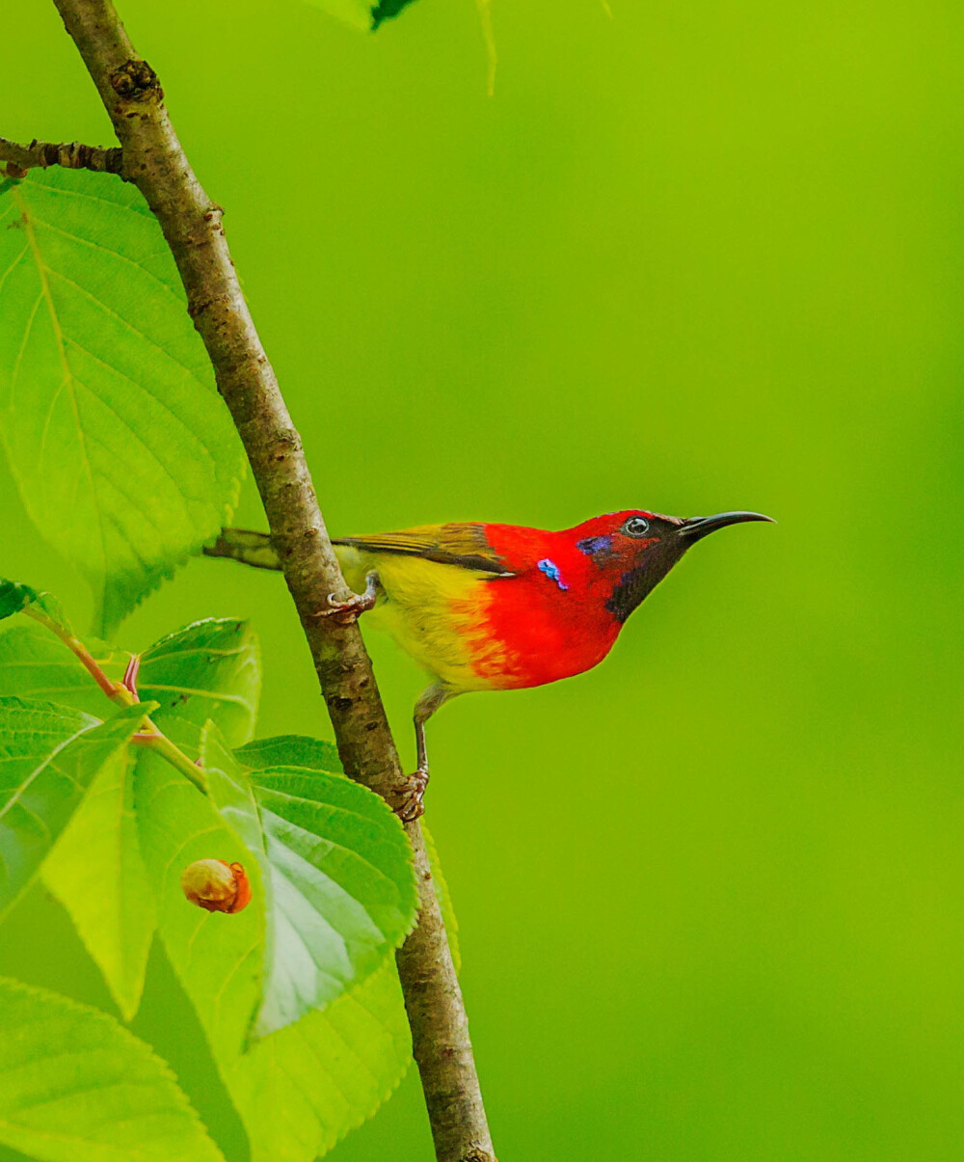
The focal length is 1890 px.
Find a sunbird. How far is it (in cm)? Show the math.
Location: (500, 599)
Edges: (213, 552), (770, 520)
Size in pixels = √((770 − 213)² + (552 − 520)²) = 558 px
Physical size ≈ 11.8 cm
Depth = focal length × physical size / size in pixels = 1890 × 11.8 / 558 = 40.0 cm
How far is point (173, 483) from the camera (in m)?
0.310
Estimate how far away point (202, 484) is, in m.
0.310
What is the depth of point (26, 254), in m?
0.308
